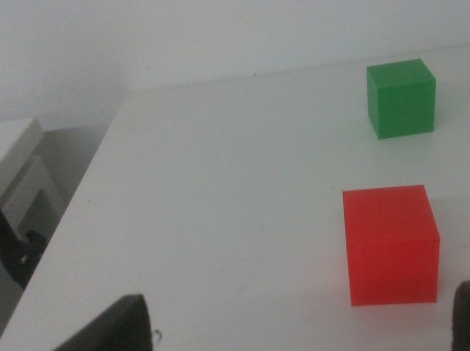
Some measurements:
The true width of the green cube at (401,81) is 6 cm.
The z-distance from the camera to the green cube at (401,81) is 43 cm.
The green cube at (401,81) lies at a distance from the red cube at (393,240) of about 20 cm.
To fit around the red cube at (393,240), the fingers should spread 5 cm.
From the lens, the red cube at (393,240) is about 27 cm away.
